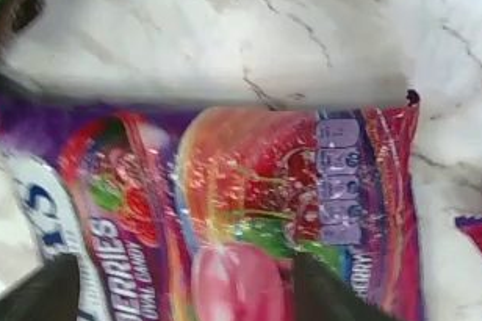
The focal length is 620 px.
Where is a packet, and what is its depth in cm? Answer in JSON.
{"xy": [182, 210], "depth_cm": 19.6}
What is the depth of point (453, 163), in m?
0.185
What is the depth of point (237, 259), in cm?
19.9
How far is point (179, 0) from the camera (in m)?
0.187
